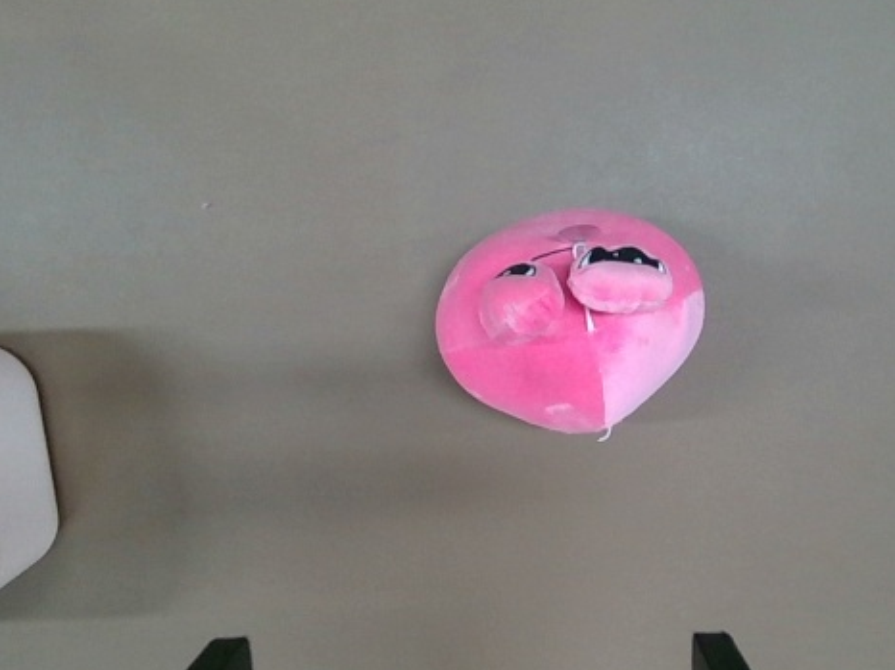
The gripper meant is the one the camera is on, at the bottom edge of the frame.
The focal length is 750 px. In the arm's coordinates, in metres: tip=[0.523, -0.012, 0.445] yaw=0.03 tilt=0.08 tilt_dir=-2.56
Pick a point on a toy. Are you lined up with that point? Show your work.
Toy: at (571, 319)
Where the gripper would land: (535, 391)
Error right in the image ≈ 0.022 m
Error up in the image ≈ 0.047 m
Image right, in the arm's axes = (cos(yaw), sin(yaw)) = (cos(0.03), sin(0.03)) = (1.000, 0.030)
Image up, in the arm's axes = (-sin(yaw), cos(yaw)) = (-0.030, 1.000)
Move = error right · image right + error up · image up = 0.022 · (1.000, 0.030) + 0.047 · (-0.030, 1.000) = (0.021, 0.048) m
Target = tip + move = (0.523, -0.012) + (0.021, 0.048) = (0.544, 0.036) m
Distance to move = √(0.021² + 0.048²) = 0.052 m
Lined up (within 0.02 m)? 0.052 ≥ 0.02, so no
